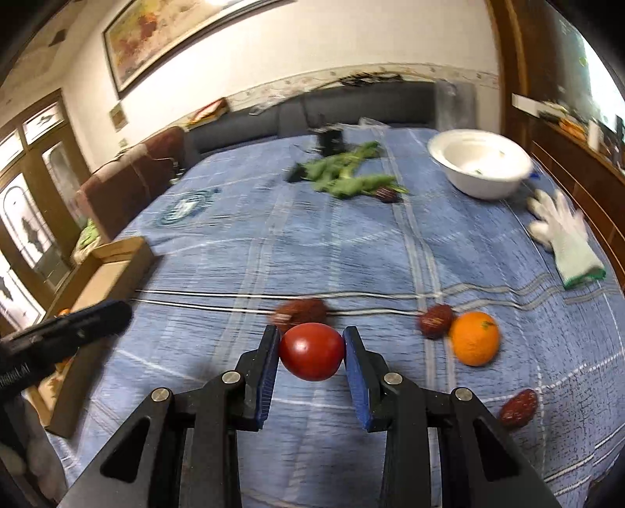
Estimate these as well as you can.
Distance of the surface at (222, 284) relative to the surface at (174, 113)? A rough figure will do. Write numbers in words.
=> two hundred six centimetres
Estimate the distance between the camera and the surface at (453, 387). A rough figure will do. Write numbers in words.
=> twelve centimetres
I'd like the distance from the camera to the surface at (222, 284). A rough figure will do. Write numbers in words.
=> twenty-three centimetres
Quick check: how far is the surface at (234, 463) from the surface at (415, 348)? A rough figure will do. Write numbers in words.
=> thirteen centimetres
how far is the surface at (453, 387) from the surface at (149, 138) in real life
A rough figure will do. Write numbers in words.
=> two hundred five centimetres
